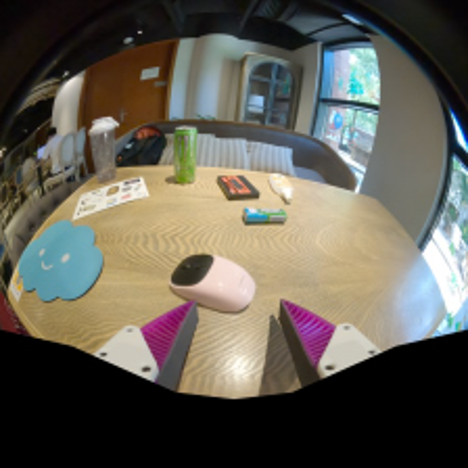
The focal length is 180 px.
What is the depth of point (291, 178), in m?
0.591
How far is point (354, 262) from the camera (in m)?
0.288
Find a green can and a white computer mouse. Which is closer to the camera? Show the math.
Green can: at (184, 136), depth ≈ 38.3 cm
White computer mouse: at (218, 283), depth ≈ 20.1 cm
Depths: 20.1 < 38.3
Closer to the camera: white computer mouse
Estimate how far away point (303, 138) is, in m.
1.278
